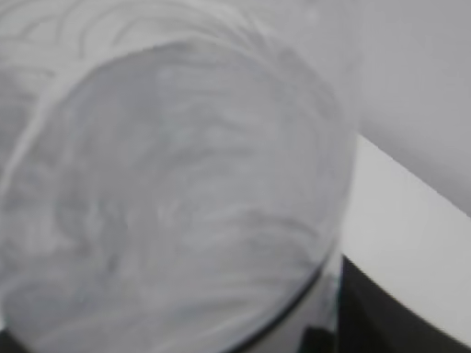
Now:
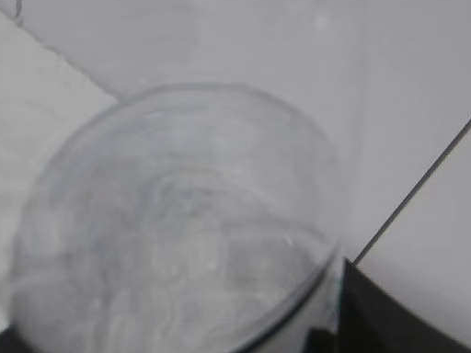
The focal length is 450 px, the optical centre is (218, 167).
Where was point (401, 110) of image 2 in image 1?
out of view
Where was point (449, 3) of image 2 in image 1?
out of view
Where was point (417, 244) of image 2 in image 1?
out of view
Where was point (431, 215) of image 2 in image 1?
out of view
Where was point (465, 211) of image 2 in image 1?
out of view
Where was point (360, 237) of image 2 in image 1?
out of view
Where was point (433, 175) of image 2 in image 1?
out of view
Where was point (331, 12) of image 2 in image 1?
out of view
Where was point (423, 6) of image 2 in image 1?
out of view
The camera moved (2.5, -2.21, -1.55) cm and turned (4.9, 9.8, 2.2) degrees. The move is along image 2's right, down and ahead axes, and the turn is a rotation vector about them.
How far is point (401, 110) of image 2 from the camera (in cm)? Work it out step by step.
In image 1: out of view, so can't triangulate
Depth ≈ 31.5 cm
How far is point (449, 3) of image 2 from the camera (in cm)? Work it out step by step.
In image 1: out of view, so can't triangulate
Depth ≈ 28.1 cm
